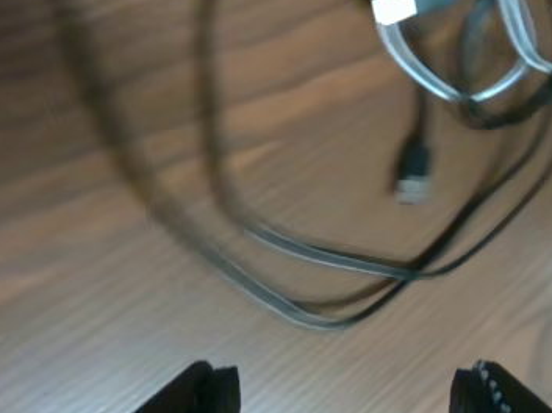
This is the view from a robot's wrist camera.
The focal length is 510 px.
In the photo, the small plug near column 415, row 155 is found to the right of the gripper.
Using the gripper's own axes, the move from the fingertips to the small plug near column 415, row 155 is 0.037 m to the right, 0.023 m down and 0.192 m forward.
